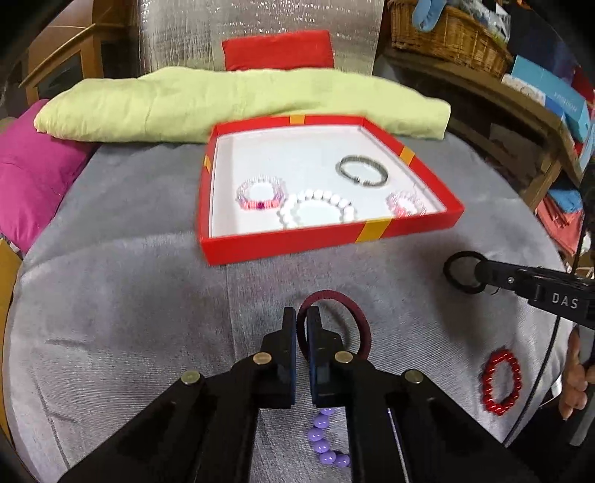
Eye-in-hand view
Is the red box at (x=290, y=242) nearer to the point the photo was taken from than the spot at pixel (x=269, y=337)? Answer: No
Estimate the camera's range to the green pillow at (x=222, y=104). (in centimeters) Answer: 28.9 centimeters
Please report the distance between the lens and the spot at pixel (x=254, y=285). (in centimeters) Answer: 16.7 centimeters
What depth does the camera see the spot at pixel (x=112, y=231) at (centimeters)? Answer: 19.3 centimeters
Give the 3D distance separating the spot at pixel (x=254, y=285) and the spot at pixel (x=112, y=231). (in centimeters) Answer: 18.4 centimeters
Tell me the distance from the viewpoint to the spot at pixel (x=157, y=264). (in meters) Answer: 0.173 meters
